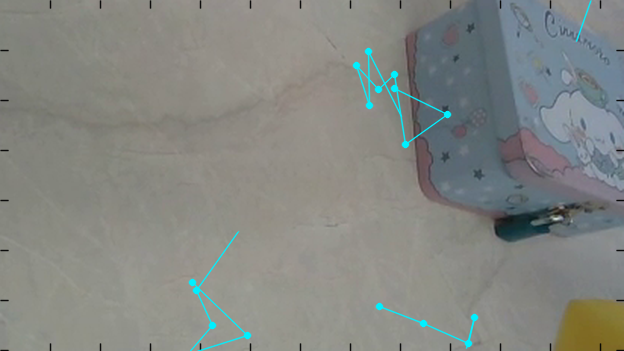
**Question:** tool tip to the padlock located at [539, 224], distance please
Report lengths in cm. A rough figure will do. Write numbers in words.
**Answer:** Thirty-five centimetres.

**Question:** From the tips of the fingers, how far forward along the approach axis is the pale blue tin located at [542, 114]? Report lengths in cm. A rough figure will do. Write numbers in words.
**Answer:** Twenty-four centimetres.

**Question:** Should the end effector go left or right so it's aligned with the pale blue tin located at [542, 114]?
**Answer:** Right.

